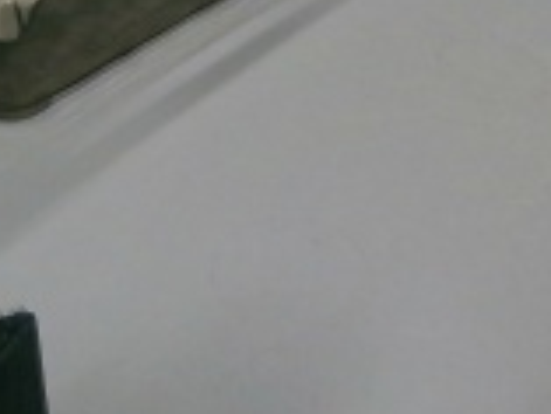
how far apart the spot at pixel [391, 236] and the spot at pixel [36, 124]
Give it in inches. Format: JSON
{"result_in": 4.2}

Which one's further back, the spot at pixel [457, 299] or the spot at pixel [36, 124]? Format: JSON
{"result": "spot at pixel [36, 124]"}

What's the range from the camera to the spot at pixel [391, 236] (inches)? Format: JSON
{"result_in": 8.0}

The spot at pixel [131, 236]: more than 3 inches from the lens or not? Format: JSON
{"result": true}

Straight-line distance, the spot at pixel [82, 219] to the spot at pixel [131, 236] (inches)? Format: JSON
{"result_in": 0.6}

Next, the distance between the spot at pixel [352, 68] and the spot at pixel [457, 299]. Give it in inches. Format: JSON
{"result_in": 4.1}

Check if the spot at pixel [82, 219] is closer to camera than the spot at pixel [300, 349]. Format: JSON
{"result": false}

